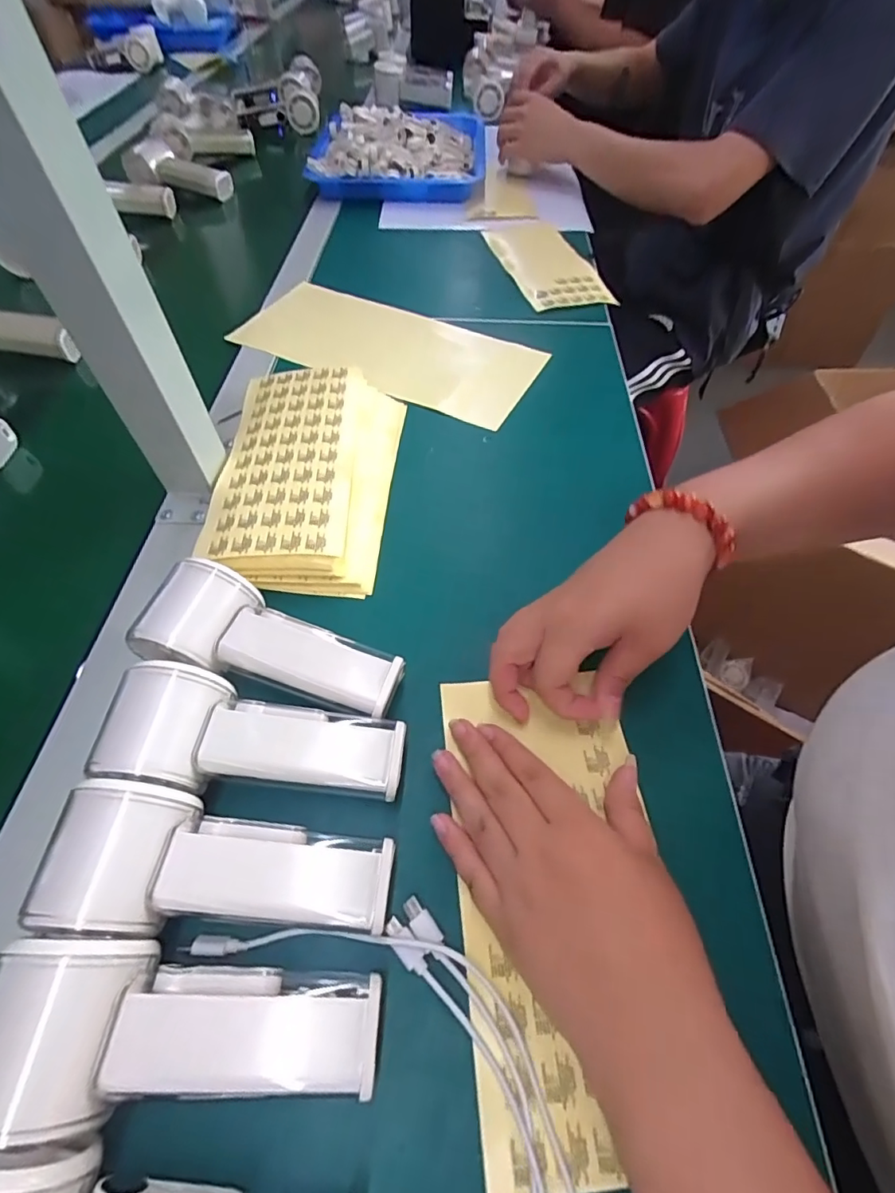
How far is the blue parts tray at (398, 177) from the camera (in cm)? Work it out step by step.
Edges: (308, 156), (484, 161)
Physical size ~ 28.2 cm
Size in the image = sqrt((484 - 308)**2 + (161 - 156)**2) = 176 px
Focal length ~ 510 px
Depth = focal length * physical size / size in the image = 510 * 28.2 / 176 = 81.7 cm
